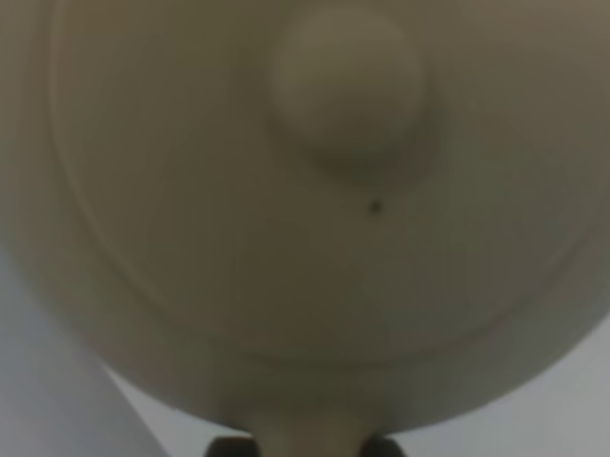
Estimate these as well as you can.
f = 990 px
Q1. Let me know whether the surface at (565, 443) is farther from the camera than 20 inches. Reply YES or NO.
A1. NO

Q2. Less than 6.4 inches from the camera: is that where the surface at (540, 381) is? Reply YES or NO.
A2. NO

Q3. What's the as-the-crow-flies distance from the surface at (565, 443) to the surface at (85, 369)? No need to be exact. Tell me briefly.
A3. roughly 6 inches

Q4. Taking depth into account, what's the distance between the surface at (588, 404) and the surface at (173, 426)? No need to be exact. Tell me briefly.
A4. I'd say 5 inches.

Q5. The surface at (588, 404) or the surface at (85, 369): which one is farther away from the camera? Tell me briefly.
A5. Looks like the surface at (85, 369).

